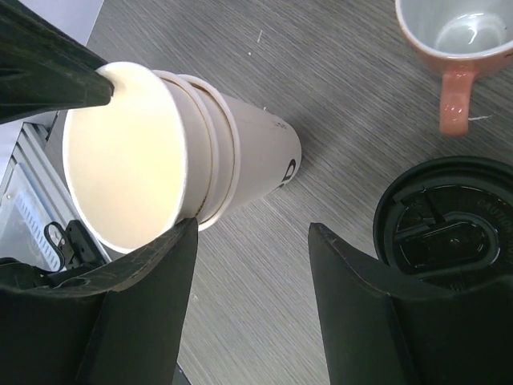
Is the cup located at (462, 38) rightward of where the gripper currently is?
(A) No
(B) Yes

B

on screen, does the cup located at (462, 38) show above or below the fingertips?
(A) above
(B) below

A

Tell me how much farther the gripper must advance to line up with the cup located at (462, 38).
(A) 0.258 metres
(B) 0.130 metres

B

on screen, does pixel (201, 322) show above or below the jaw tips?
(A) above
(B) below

B

